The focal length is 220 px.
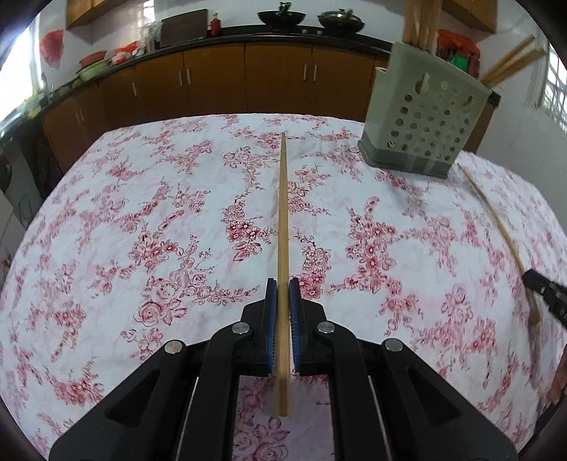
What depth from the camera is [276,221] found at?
0.163 metres

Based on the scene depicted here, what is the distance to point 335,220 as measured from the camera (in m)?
0.166

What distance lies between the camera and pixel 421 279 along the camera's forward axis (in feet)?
0.441

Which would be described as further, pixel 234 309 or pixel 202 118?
pixel 202 118

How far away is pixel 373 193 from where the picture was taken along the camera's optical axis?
19.1 centimetres

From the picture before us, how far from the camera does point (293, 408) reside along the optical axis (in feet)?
0.278

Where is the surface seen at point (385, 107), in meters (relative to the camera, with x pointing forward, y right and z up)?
(0.170, 0.099, 0.118)

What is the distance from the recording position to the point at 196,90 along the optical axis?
1061mm

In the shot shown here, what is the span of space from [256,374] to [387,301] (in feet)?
0.320

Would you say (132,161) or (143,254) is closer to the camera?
(143,254)

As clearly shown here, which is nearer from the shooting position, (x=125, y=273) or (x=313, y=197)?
(x=125, y=273)

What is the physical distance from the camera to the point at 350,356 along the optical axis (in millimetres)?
62

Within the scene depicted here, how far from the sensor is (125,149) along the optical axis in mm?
235

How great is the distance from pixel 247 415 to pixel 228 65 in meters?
1.390

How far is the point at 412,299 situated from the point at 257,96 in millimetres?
1331

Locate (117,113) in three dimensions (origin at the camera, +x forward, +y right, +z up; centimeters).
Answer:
(108.2, -120.8, 85.6)

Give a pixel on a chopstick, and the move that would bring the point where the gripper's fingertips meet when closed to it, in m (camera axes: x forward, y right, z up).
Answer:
[283, 227], offset (0.020, 0.001, 0.037)

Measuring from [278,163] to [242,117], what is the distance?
13.6 centimetres
